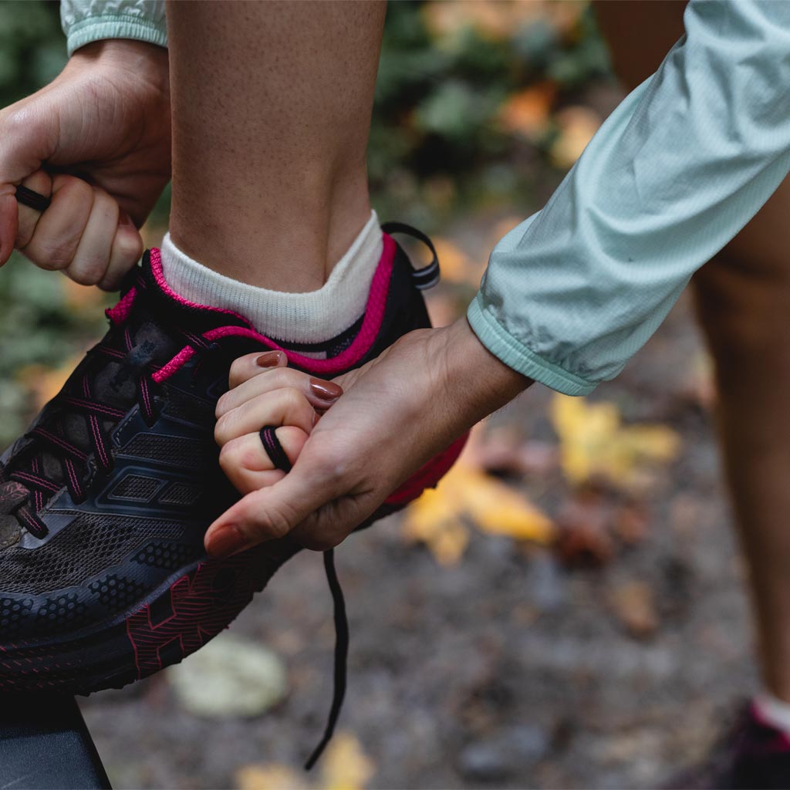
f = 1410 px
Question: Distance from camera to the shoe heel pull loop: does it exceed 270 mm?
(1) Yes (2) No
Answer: (1)

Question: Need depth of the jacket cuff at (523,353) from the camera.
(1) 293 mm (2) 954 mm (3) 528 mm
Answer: (3)

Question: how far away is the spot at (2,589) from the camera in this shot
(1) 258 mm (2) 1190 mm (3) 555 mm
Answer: (3)

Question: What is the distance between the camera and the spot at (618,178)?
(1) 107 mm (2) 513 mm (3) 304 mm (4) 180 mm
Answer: (2)

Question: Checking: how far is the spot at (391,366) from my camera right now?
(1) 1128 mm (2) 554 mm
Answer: (2)

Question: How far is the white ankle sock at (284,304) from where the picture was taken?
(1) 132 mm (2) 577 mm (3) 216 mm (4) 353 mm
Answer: (2)

